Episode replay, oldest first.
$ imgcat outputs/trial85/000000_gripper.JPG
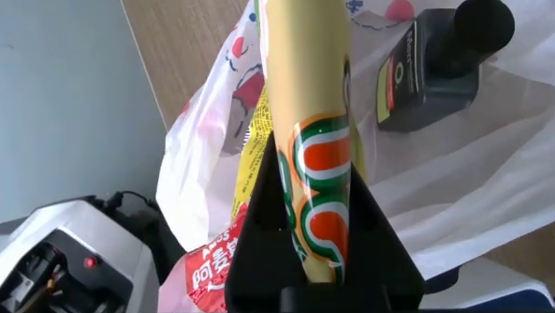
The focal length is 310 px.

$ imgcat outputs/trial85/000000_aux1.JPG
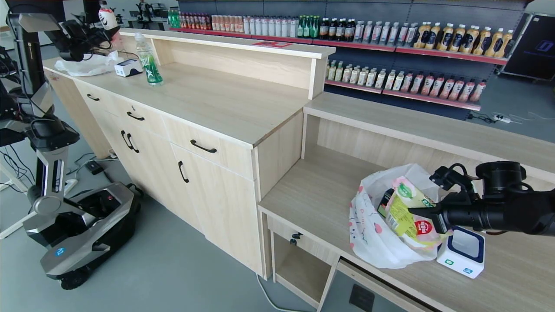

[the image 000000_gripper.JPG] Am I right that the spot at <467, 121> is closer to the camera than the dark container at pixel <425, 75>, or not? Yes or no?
No.
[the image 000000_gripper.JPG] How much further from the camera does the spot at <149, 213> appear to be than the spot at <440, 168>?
25.6 inches.
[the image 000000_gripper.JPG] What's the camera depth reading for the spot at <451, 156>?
11.2 inches.
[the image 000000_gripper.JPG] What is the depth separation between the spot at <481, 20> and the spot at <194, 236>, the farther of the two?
1.4 inches.
